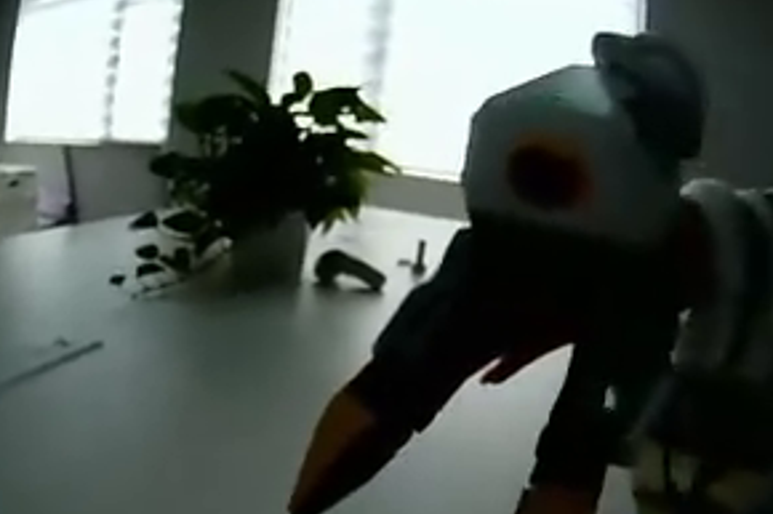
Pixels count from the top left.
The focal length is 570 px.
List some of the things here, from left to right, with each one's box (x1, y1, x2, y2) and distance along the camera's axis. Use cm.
- green potted plant: [133, 72, 397, 285], 90.0 cm
- black handheld tool: [315, 248, 386, 293], 98.3 cm

